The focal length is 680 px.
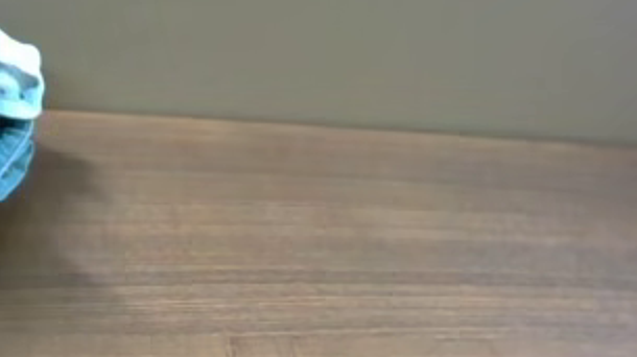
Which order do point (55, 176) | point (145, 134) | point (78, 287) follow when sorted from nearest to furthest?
point (78, 287)
point (55, 176)
point (145, 134)

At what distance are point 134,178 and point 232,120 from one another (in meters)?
0.147

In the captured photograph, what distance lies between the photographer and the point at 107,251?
0.436 metres

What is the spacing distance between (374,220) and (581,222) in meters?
0.187

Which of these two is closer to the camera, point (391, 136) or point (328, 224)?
point (328, 224)

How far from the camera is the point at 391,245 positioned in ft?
1.702

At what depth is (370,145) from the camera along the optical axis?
657mm

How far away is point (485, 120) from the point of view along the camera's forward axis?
28.23 inches

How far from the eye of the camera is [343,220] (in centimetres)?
53.5

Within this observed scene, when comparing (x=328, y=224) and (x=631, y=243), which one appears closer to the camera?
(x=328, y=224)

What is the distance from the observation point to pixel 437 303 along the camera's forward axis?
47.2 cm

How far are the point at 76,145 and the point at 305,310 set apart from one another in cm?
24.7

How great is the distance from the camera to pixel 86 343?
1.197 feet

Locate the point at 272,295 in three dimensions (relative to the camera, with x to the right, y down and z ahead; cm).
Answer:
(-3.1, 7.5, 43.9)

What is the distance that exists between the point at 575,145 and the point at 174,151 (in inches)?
16.78

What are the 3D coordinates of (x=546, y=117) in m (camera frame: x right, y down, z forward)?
(0.223, -0.061, 0.734)

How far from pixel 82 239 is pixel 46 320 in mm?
81

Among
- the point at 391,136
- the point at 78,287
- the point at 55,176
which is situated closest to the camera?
the point at 78,287

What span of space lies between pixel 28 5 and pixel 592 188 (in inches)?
20.82

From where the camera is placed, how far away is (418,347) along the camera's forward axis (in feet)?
1.412

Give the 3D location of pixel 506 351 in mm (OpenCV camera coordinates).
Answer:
(113, 107, 447)

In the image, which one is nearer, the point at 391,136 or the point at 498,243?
the point at 498,243

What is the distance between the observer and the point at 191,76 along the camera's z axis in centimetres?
60.4
